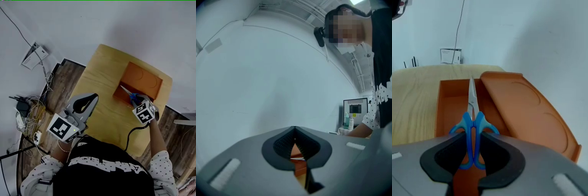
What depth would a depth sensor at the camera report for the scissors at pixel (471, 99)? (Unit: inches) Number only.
4.8

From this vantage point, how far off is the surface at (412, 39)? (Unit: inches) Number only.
19.4

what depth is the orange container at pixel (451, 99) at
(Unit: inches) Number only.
7.2

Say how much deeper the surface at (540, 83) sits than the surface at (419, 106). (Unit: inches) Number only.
5.4

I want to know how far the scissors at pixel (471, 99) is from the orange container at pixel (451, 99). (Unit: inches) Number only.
3.7

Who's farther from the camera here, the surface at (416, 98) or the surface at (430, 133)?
surface at (416, 98)

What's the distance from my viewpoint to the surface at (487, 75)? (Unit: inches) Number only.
7.2

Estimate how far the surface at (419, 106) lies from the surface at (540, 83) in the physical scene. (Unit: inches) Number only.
15.7

